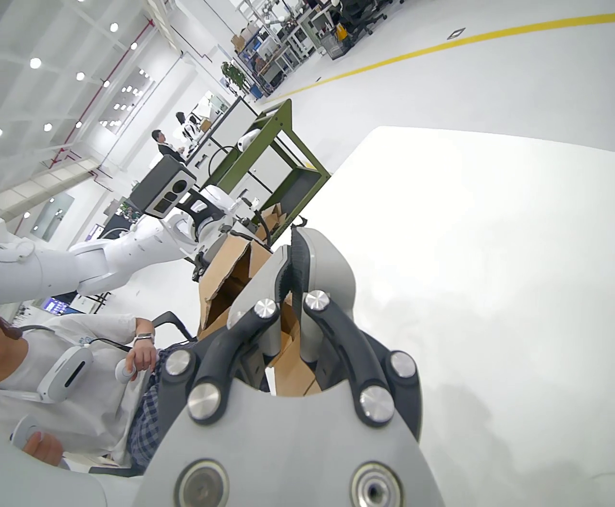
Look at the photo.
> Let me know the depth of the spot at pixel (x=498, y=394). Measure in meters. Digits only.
0.211
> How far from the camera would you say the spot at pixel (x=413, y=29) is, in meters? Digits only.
2.149
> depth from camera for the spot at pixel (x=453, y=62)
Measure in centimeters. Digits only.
147.4
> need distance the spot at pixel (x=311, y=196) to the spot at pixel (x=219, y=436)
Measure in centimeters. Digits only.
102.2
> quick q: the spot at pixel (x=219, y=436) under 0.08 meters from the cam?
yes
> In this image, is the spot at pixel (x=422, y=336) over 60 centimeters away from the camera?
no
